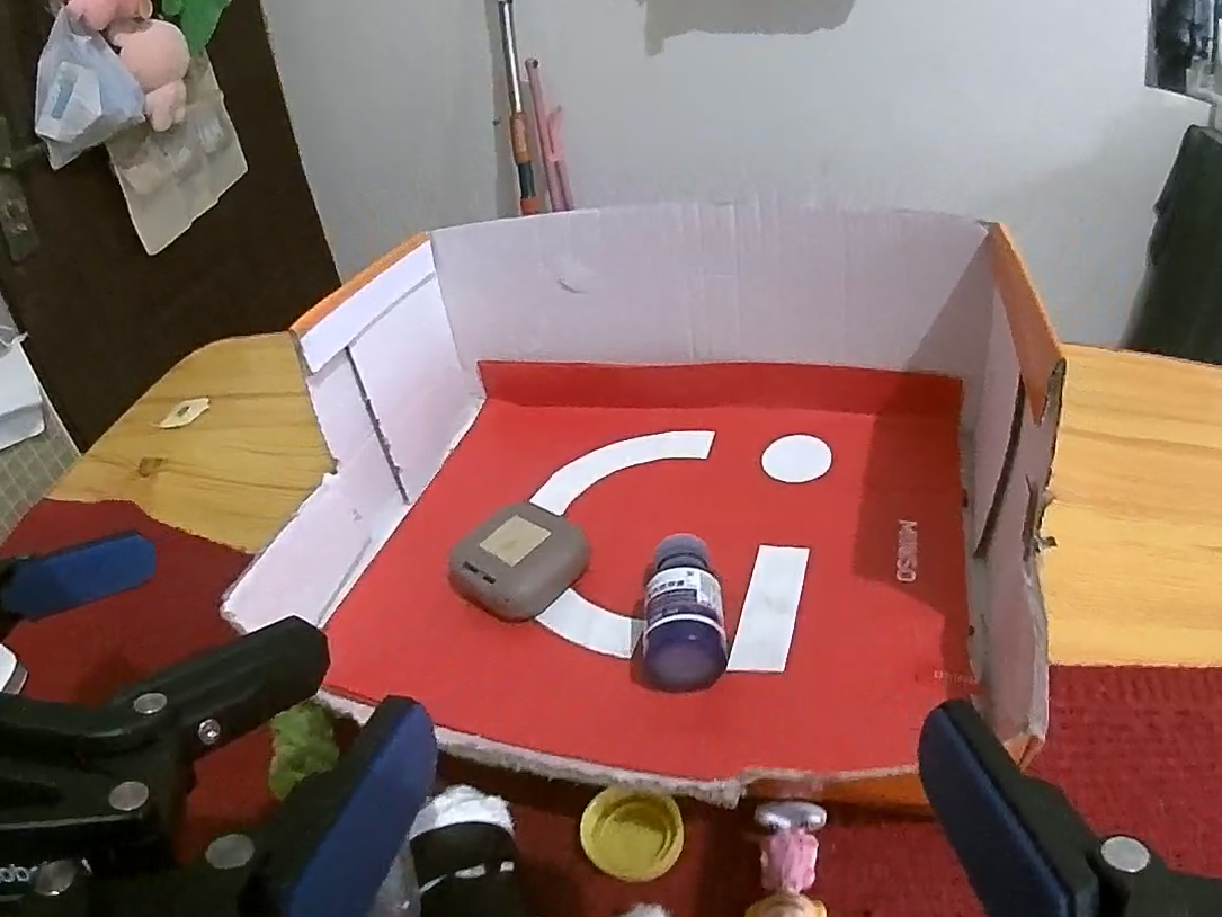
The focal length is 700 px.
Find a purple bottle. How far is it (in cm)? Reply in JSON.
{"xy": [687, 637], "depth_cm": 22.2}
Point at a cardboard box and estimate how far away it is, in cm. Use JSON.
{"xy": [763, 286], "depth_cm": 30.9}
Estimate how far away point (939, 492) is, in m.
0.290
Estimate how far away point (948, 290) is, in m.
0.278
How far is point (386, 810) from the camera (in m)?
0.091
